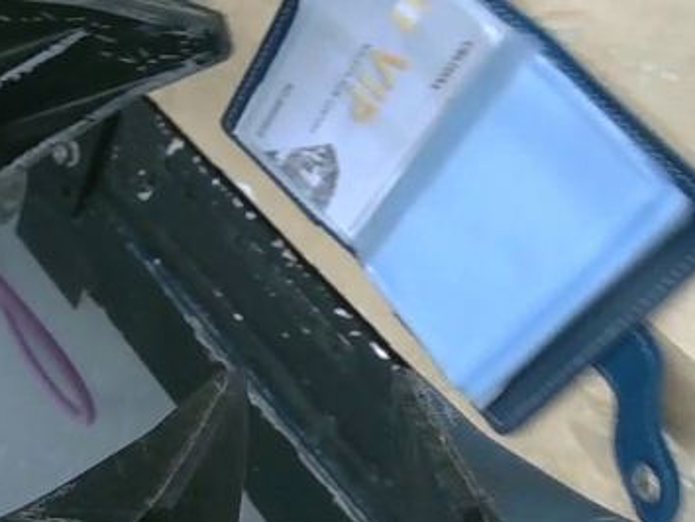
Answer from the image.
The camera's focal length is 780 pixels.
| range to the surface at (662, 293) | 21.5 centimeters. |
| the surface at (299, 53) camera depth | 27.1 centimeters. |
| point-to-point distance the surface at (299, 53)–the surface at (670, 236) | 13.7 centimeters. |
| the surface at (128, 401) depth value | 38.9 centimeters. |
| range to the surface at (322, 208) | 28.3 centimeters. |
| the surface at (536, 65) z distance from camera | 21.9 centimeters. |
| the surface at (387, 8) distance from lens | 24.8 centimeters. |
